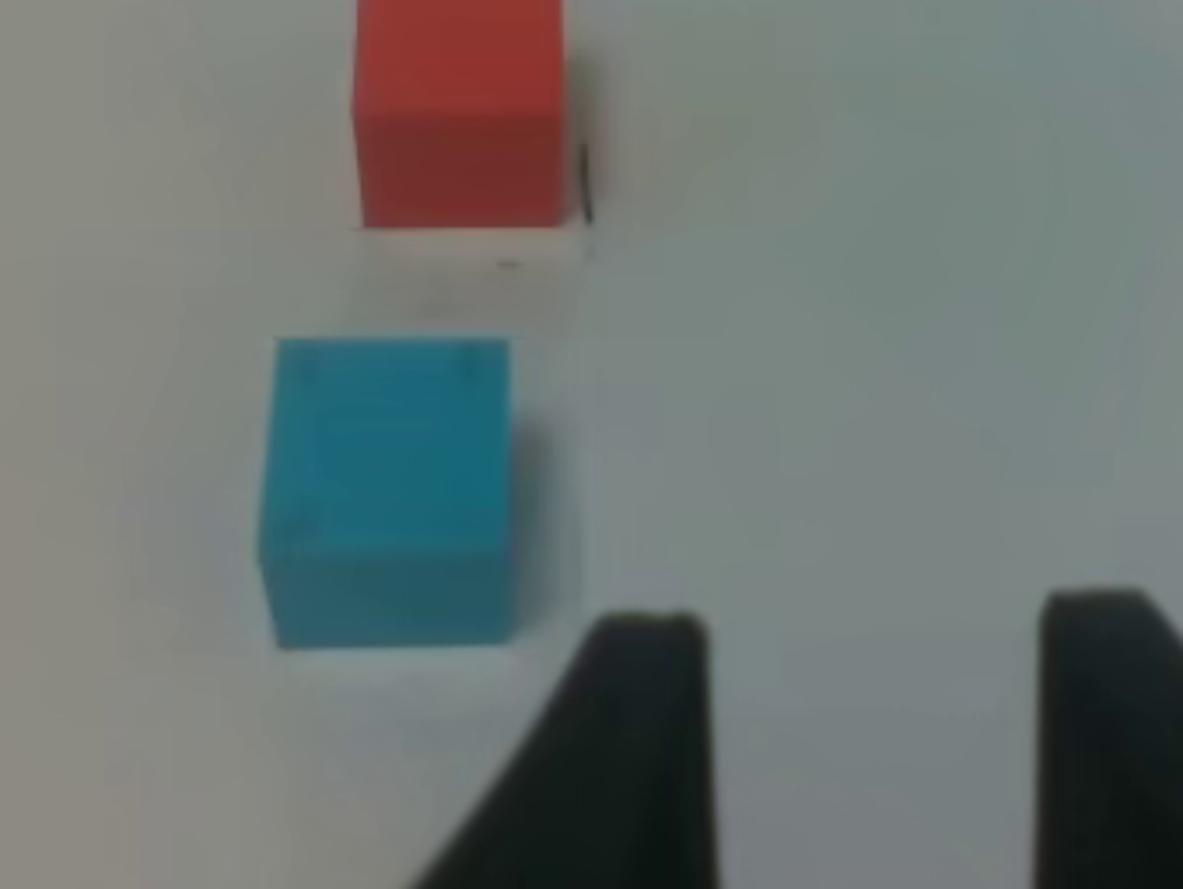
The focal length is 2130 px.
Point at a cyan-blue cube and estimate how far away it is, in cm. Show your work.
Pixel: (383, 530)
Edge pixels: (386, 341), (386, 645)
Apparent size = 645 - 341 = 304 px
Actual size ~ 5.3 cm
Distance from the camera = focal length * actual size / apparent size = 2130 * 5.3 / 304 = 37.1 cm
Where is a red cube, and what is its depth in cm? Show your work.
Pixel: (463, 33)
Edge pixels: (355, 91), (565, 91)
Apparent size = 565 - 355 = 210 px
Actual size ~ 4.0 cm
Distance from the camera = focal length * actual size / apparent size = 2130 * 4.0 / 210 = 40.6 cm
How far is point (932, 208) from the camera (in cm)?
45.3
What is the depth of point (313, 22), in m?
0.469
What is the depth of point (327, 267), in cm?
42.8
